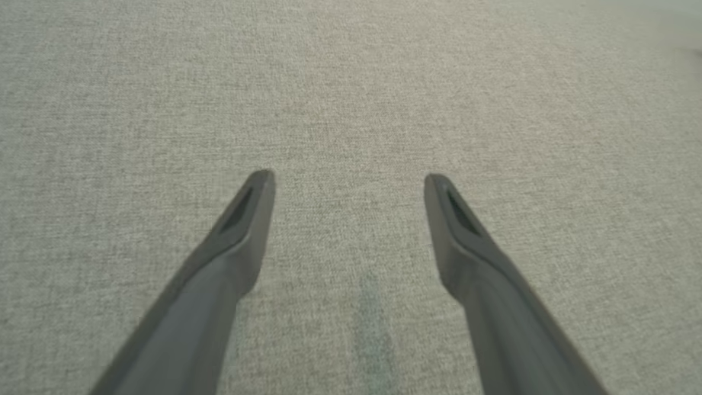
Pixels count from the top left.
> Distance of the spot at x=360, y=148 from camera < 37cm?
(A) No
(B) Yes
B
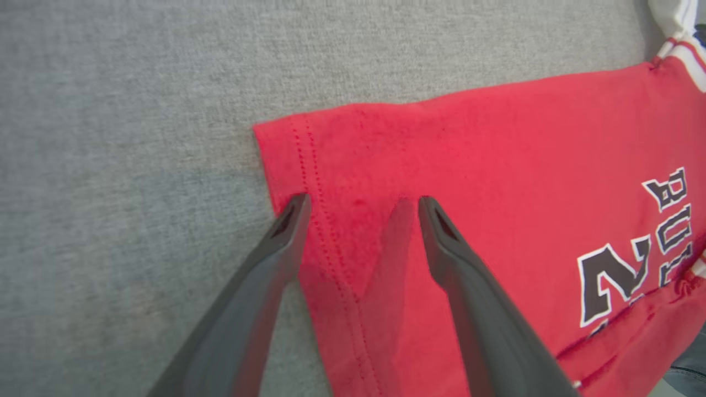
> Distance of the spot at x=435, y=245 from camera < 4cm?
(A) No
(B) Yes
A
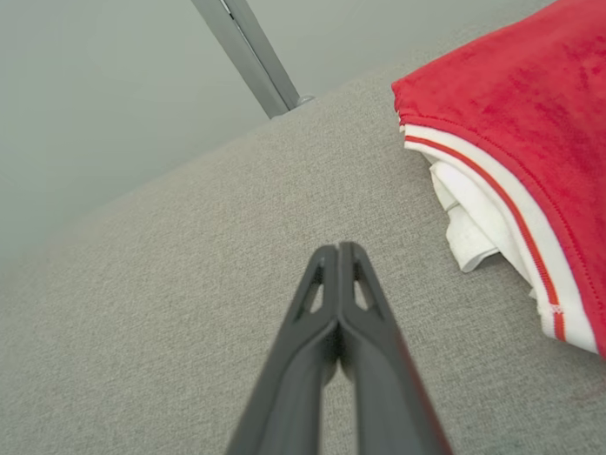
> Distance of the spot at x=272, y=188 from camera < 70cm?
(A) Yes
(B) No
A
